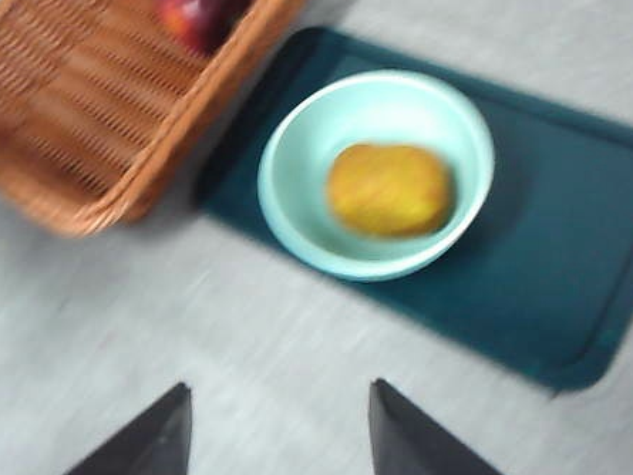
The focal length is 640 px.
### What's the distance to the spot at (x=288, y=88) from the camera position (cm)? Round it. Number only.
44

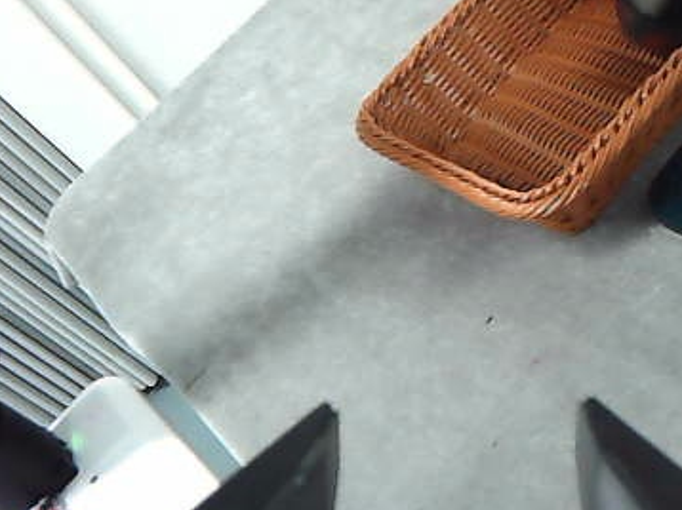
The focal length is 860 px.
### What's the distance to the spot at (x=675, y=200) from the camera position (cm)? Round it. Number only.
46

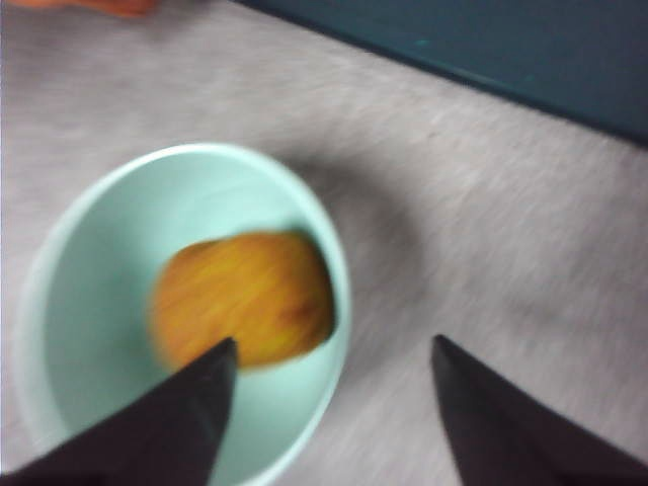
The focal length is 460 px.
### What's the distance to the spot at (x=345, y=80) from the camera position (cm)? Round it. Number only.
21

